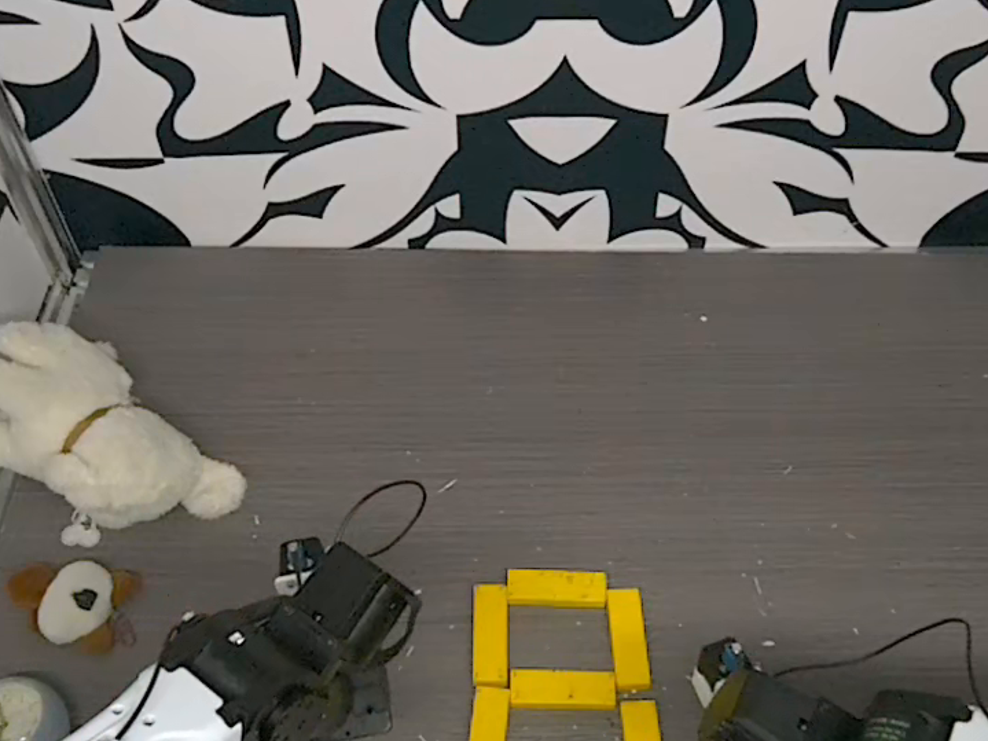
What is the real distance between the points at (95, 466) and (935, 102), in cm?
92.9
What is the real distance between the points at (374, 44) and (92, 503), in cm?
52.5
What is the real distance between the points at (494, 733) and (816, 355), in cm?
57.8
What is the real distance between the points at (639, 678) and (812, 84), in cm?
64.0
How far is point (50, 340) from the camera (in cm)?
101.3
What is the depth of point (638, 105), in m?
1.123
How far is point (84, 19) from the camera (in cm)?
102.5
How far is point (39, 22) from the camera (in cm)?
102.7
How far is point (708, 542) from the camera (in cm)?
100.2
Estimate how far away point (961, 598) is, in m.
0.964
